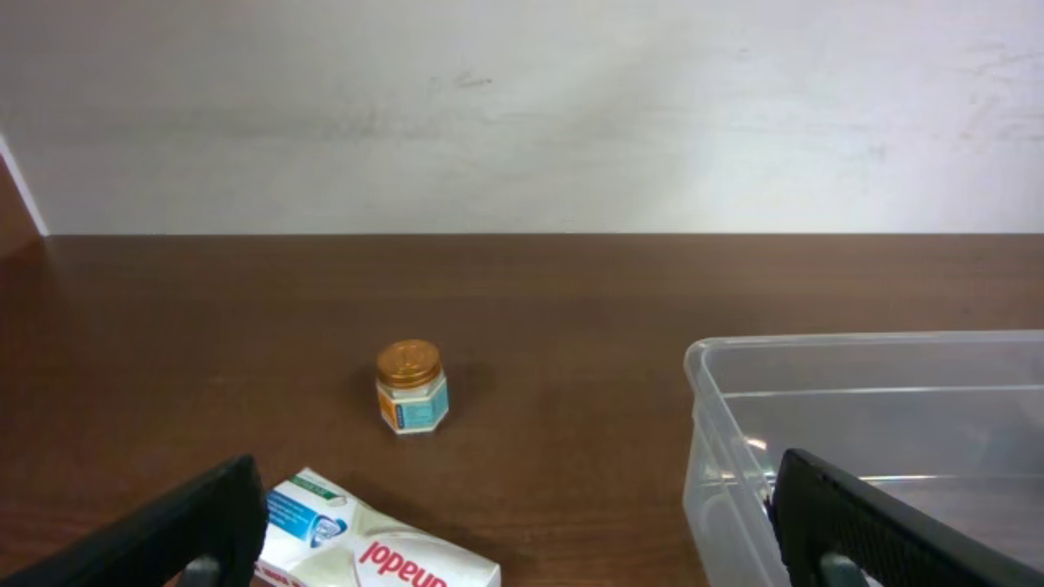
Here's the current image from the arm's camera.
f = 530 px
To drag the container at <915, 406> across to the white toothpaste box at <338, 545>, does it go up or down in the image? down
Someone wants to drag the container at <915, 406> to the white toothpaste box at <338, 545>. Do they drag it right or left in the picture? left
Would a finger opening of 2 cm be wide enough for the jar? Yes or no? no
Relative to the jar, is the container at <915, 406> on the left or the right in the image? right
